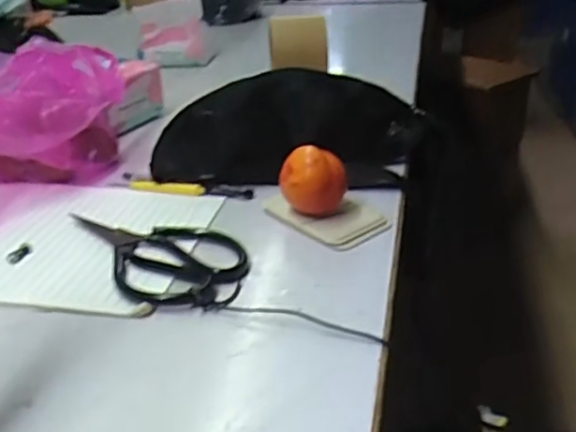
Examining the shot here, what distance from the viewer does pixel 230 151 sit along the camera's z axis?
59.2cm

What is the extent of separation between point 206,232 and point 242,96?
17.3cm

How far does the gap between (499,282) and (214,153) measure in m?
1.575

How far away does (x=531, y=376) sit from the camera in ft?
6.597

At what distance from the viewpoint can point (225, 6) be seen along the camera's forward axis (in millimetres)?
1333

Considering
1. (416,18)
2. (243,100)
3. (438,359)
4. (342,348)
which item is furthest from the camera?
(438,359)

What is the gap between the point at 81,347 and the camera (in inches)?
15.86

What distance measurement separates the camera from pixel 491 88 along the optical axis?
1654mm

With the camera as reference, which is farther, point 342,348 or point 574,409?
point 574,409

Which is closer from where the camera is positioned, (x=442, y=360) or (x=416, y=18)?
(x=416, y=18)

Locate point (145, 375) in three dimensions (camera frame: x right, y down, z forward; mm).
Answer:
(-89, 100, 379)

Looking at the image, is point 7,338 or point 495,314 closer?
point 7,338

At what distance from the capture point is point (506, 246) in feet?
6.258

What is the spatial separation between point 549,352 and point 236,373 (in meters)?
1.914

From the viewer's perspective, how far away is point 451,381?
196.7 cm

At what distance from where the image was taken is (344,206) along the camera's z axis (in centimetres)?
53.9

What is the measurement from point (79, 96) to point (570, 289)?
1.870 m

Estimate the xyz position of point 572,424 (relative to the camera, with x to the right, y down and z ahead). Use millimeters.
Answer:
(924, 675, 1944)

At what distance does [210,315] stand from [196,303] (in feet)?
0.047

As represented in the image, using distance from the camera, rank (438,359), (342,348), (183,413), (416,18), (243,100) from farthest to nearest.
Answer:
1. (438,359)
2. (416,18)
3. (243,100)
4. (342,348)
5. (183,413)

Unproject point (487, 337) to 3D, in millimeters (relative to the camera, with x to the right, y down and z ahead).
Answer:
(664, 405, 1999)

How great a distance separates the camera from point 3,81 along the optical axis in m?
0.558

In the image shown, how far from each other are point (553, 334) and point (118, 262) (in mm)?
1896
